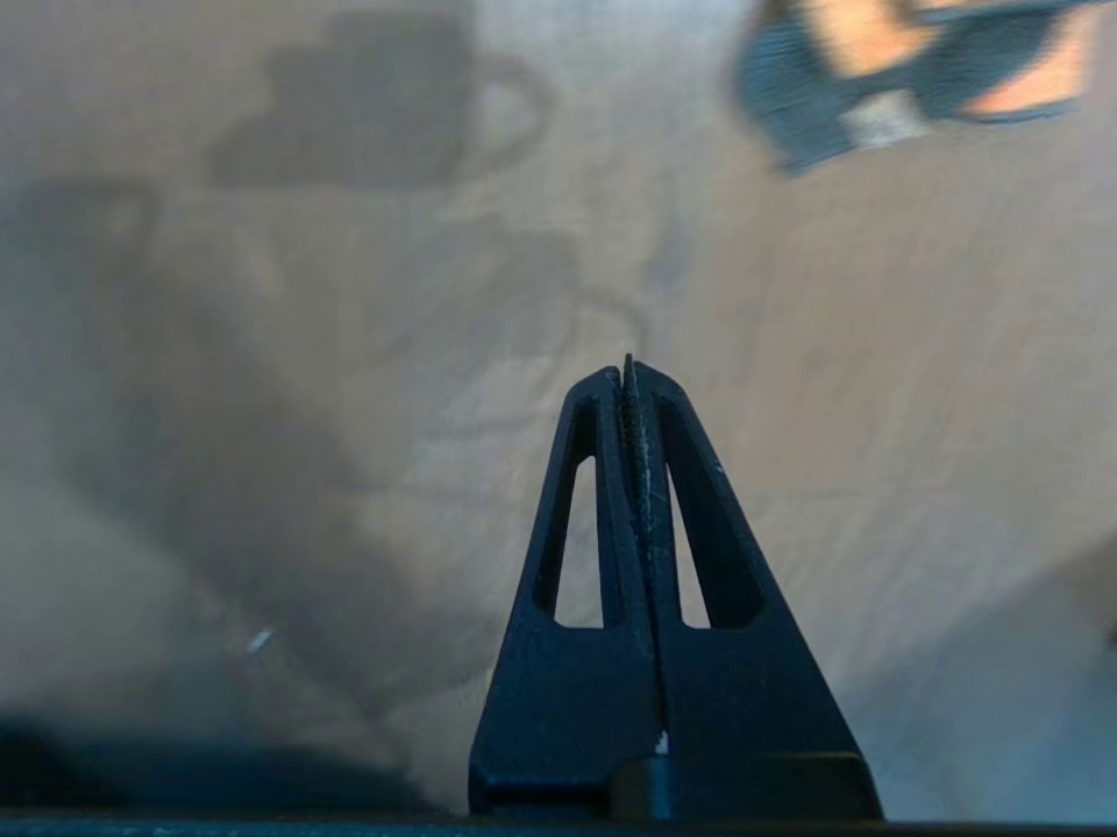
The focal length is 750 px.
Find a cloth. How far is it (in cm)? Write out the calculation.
Location: (910, 70)
Edges: (734, 87), (1083, 87)
Size in the image = 1083 - 734 = 349 px
Physical size: about 13.7 cm
Distance from the camera = focal length * physical size / size in the image = 750 * 13.7 / 349 = 29.4 cm
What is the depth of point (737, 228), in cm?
31.7
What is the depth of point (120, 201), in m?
0.280
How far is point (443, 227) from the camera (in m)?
0.305
